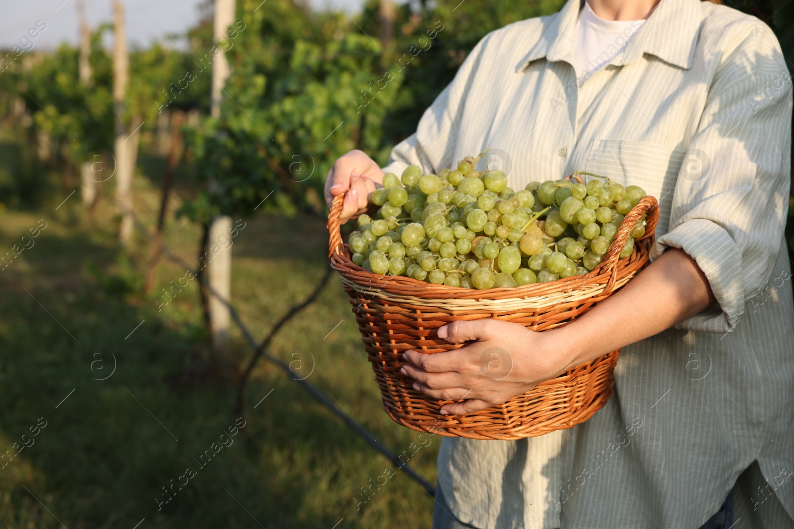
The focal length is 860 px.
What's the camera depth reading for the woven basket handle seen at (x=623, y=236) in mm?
961
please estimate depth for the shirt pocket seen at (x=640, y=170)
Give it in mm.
1094
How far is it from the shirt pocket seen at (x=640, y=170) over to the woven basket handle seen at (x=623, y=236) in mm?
169
